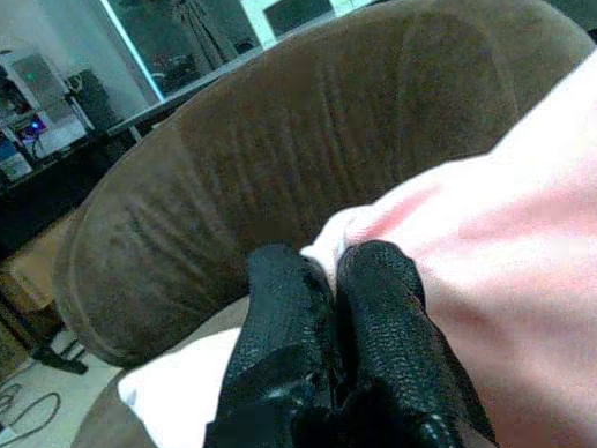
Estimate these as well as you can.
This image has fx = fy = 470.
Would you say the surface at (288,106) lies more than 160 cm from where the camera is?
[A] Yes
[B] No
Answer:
B
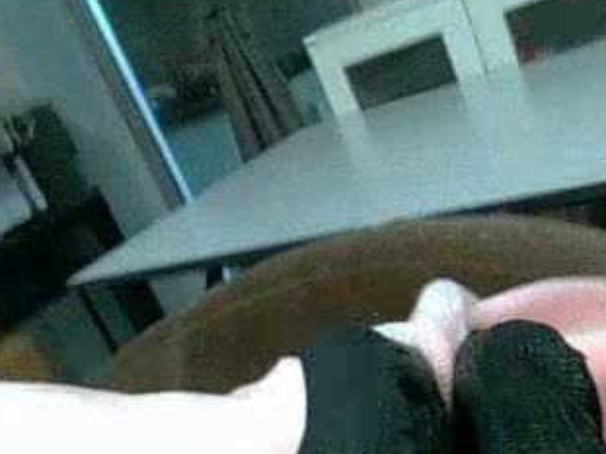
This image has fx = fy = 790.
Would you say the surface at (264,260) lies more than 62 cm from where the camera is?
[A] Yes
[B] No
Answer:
A
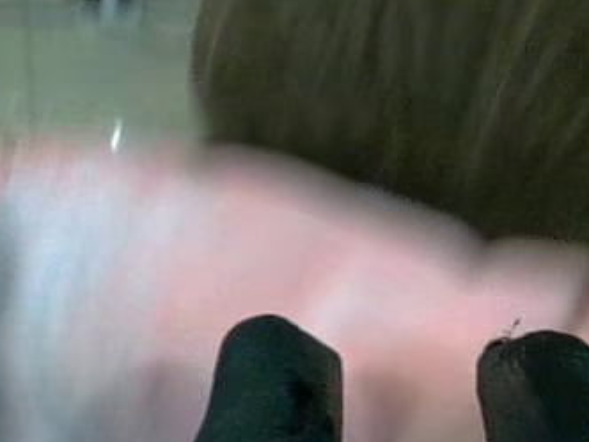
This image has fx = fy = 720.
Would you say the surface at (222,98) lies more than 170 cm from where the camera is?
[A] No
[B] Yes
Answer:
A
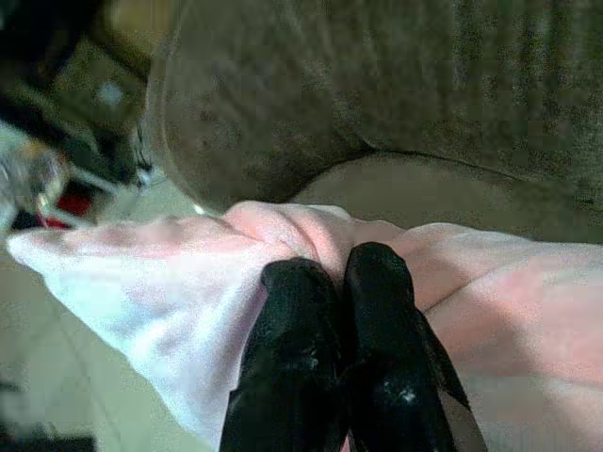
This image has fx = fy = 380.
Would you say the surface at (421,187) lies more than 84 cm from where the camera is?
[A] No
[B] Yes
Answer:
A
